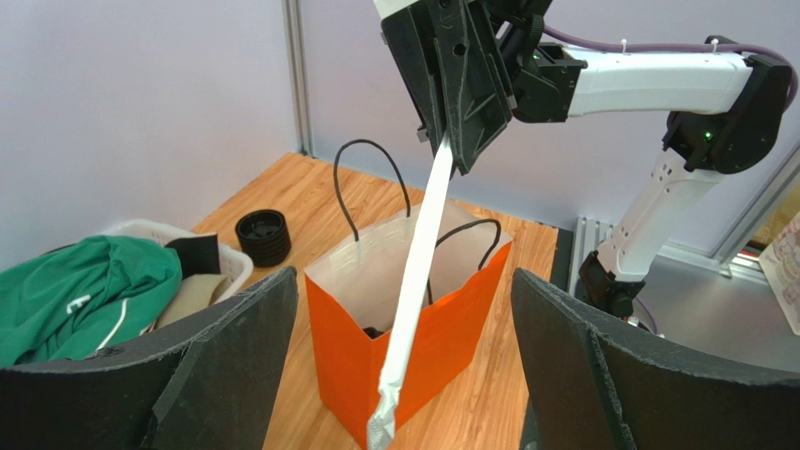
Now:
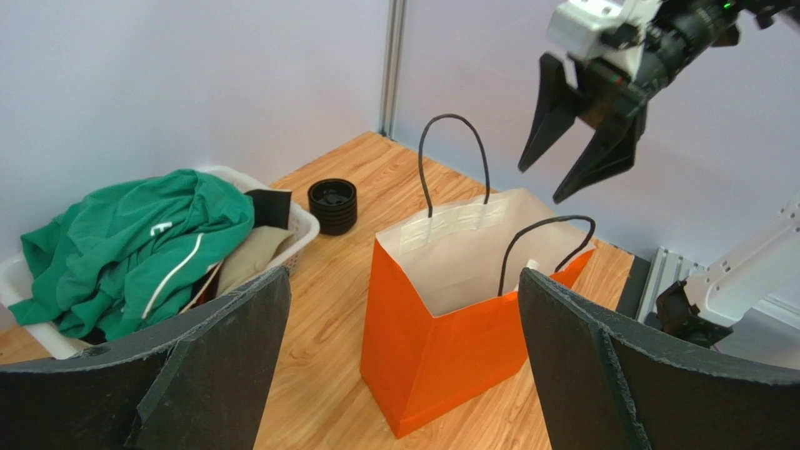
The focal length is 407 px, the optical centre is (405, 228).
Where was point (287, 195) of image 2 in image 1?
[213, 238]
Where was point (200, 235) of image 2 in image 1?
[124, 301]
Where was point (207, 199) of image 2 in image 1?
[125, 262]
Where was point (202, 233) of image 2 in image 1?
[127, 298]
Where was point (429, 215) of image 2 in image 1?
[355, 239]
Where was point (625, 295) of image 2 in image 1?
[555, 267]
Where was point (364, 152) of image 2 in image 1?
[287, 175]
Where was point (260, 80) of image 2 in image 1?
[161, 124]
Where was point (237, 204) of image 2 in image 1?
[159, 260]
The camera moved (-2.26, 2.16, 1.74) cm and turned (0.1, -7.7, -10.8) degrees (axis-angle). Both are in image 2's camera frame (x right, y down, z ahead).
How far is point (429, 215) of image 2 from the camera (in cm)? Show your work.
Same point in image 1: (355, 239)
Lens distortion: small
Without the rotation = (355, 239) rotated by (-0.1, 7.7, 10.8) degrees = (408, 235)
Disparity in x = 408 - 429 = -21 px
Pixels from centre = 408 - 405 = 3 px
Depth = (focal length * move right - pixels from centre * move ahead) / disparity = (407 * (-2.26) - 3 * 1.74) / (-21) = (-919.82 - 5.22) / (-21) = -925.04 / (-21) = 44.0 cm
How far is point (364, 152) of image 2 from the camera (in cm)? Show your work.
Same point in image 1: (287, 175)
Lens distortion: small
Without the rotation = (287, 175) rotated by (-0.1, 7.7, 10.8) degrees = (356, 162)
Disparity in y = 162 - 152 = 10 px
Pixels from centre = 162 - 228 = -66 px
Depth = (focal length * move down - pixels from centre * move ahead) / disparity = (407 * 2.16 - (-66) * 1.74) / 10 = (879.12 - (-114.84)) / 10 = 993.96 / 10 = 99.4 cm
